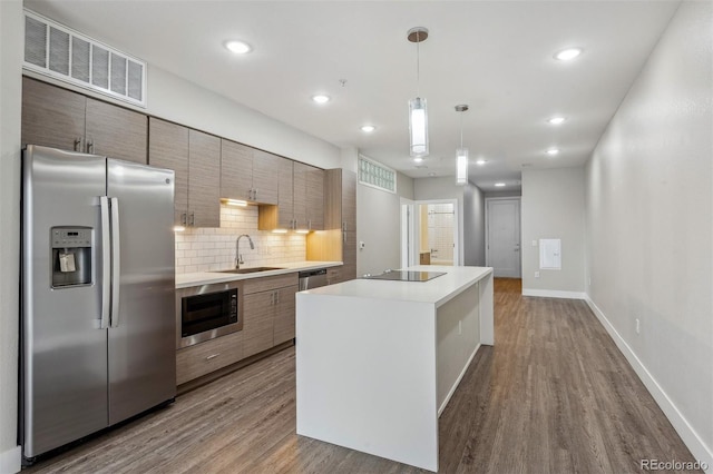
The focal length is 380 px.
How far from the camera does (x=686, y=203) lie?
7.10ft

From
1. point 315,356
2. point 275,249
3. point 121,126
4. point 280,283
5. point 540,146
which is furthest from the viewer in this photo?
point 540,146

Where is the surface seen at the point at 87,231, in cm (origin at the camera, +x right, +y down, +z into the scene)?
(-158, -3, 223)

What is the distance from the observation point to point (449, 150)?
589 centimetres

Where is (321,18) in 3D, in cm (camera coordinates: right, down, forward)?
(-22, -136, 236)

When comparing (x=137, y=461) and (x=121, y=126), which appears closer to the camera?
(x=137, y=461)

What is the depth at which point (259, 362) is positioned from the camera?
3727 mm

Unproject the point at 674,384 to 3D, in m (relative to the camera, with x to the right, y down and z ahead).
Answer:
(2.03, 0.94, 2.41)

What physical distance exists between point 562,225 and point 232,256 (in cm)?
634

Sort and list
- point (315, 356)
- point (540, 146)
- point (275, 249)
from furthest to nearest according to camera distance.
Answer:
point (540, 146) > point (275, 249) > point (315, 356)

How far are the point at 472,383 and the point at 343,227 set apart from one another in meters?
2.69

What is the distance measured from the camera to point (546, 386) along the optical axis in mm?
3062

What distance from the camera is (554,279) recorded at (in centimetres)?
749

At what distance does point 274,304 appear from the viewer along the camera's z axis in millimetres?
3906

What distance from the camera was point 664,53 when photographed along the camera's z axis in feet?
8.32

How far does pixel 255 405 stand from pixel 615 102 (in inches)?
173

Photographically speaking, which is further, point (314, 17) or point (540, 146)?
point (540, 146)

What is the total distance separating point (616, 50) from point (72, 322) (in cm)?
402

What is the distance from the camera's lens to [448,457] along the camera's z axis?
209 centimetres

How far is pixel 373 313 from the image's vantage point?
2145 millimetres

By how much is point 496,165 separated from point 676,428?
540 centimetres

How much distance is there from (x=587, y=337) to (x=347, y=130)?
3859 mm

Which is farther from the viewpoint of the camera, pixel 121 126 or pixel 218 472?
pixel 121 126
